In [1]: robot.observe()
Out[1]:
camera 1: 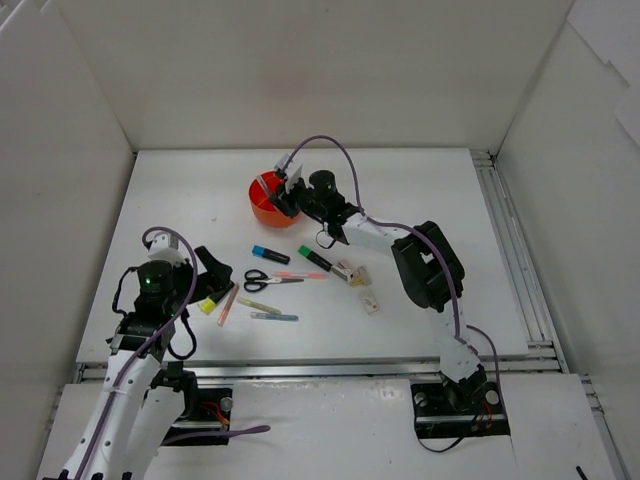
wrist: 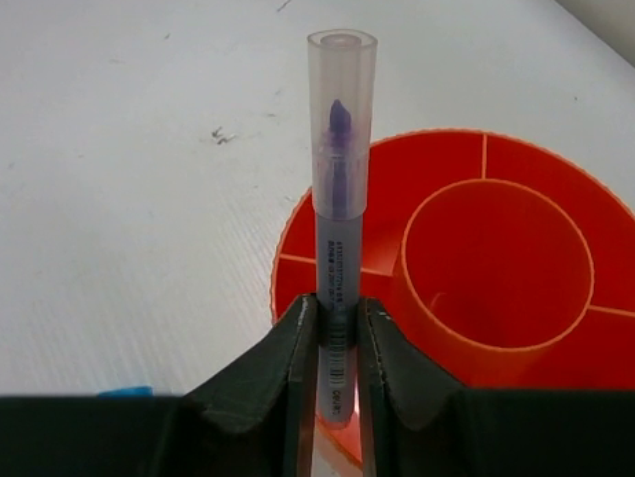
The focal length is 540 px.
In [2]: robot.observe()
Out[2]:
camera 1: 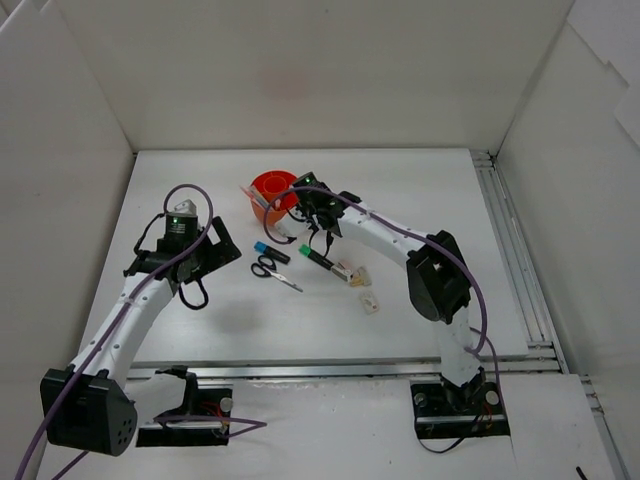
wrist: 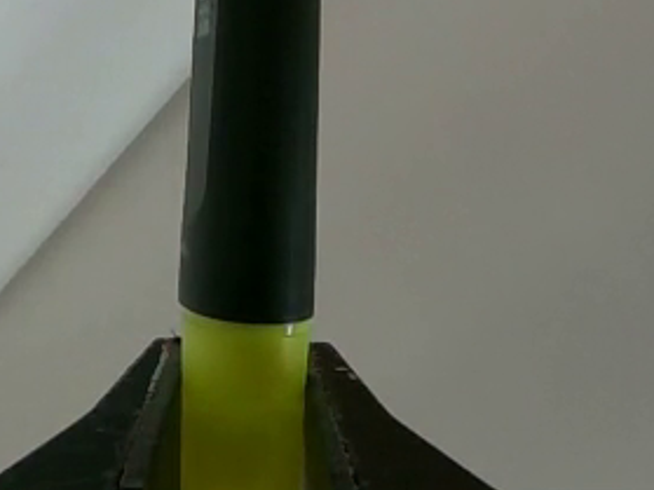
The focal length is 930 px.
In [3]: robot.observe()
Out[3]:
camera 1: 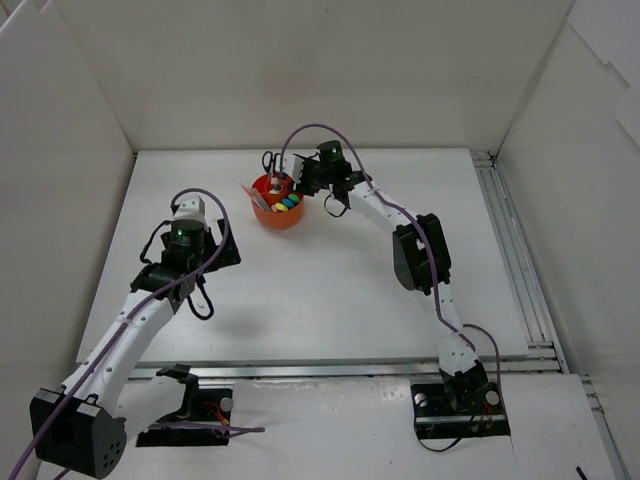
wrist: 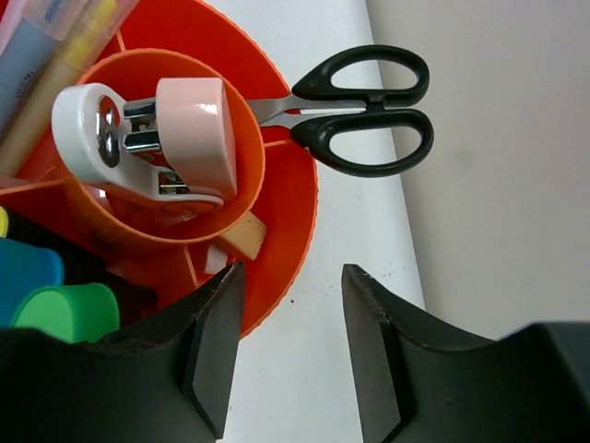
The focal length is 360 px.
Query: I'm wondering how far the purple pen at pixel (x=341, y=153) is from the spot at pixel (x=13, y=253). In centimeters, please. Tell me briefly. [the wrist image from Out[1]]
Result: Around 26.5cm.
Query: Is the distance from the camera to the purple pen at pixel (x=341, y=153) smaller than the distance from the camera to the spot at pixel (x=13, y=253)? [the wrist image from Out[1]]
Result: yes
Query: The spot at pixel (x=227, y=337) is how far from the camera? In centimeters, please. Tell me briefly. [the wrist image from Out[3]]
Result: 11.6cm from the camera.
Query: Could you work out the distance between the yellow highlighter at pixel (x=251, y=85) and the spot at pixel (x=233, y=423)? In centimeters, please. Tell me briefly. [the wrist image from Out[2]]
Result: roughly 4.2cm
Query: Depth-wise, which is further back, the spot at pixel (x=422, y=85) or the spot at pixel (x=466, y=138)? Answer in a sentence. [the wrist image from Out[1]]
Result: I think the spot at pixel (x=422, y=85).
